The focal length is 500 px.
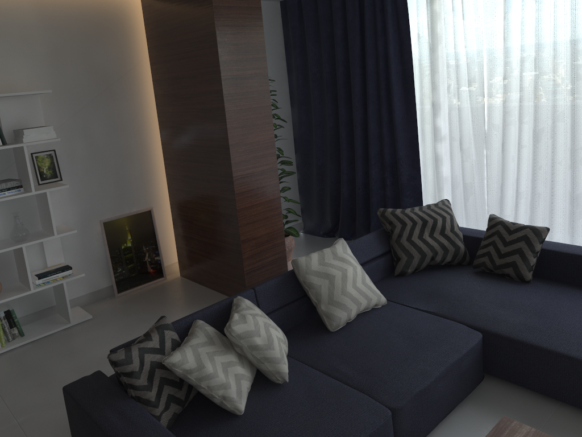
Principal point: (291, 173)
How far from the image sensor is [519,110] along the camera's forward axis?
3830 mm

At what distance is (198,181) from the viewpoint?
4.20 metres

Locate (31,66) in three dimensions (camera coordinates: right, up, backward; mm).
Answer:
(-2002, 823, -3874)

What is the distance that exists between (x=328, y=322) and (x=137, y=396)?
1.12m

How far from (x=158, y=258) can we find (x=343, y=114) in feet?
7.39

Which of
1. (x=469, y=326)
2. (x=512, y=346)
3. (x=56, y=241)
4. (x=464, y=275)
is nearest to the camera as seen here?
(x=512, y=346)

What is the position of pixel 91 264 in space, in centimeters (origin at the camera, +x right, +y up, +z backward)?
(-171, -78, -430)

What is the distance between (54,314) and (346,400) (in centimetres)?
288

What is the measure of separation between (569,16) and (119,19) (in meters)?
3.51

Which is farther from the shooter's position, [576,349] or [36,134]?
[36,134]

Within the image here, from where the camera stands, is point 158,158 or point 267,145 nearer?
point 267,145

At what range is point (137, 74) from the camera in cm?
446

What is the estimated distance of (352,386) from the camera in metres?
2.35

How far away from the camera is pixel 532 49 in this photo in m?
3.72

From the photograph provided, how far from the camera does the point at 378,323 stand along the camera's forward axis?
9.36ft

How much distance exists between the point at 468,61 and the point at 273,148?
1714 mm

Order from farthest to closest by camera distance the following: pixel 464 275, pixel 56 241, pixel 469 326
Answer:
pixel 56 241
pixel 464 275
pixel 469 326

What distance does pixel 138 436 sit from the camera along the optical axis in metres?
1.83

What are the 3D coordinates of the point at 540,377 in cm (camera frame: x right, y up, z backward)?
(127, -103, -255)

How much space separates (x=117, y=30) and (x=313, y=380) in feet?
10.9

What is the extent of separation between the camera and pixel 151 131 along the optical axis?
4591mm

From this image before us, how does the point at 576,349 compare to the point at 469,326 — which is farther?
the point at 469,326

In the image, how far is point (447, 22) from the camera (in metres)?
4.12
